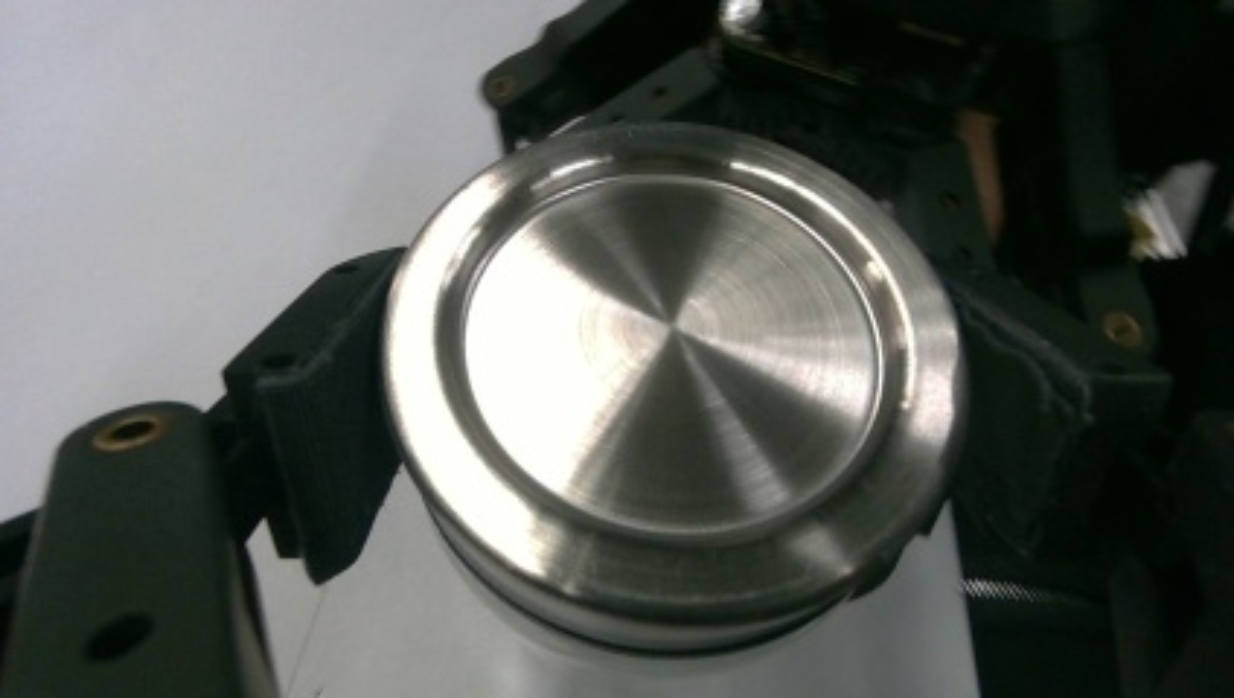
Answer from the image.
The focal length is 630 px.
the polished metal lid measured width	0.072 meters
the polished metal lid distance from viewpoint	0.080 meters
